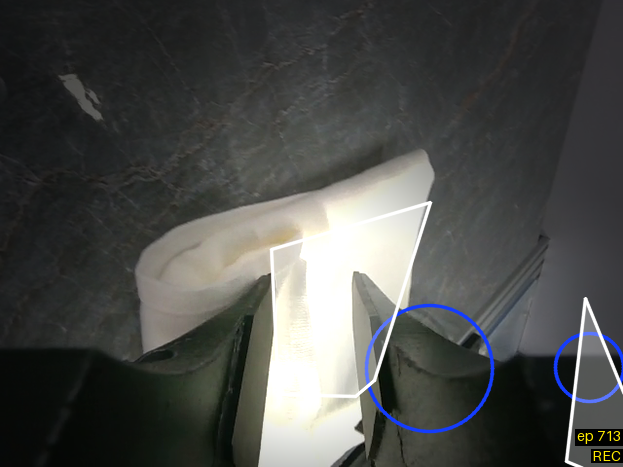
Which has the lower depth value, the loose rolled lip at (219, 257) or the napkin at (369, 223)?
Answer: loose rolled lip
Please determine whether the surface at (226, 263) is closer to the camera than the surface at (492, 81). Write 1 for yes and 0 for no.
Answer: 1
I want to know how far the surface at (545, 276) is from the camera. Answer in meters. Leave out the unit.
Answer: 0.601
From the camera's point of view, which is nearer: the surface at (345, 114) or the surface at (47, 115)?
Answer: surface at (47, 115)
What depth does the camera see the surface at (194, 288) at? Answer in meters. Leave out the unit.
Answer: 0.127
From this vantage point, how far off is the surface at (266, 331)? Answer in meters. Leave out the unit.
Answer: 0.122
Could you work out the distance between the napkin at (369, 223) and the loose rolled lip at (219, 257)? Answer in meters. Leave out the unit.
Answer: 0.087
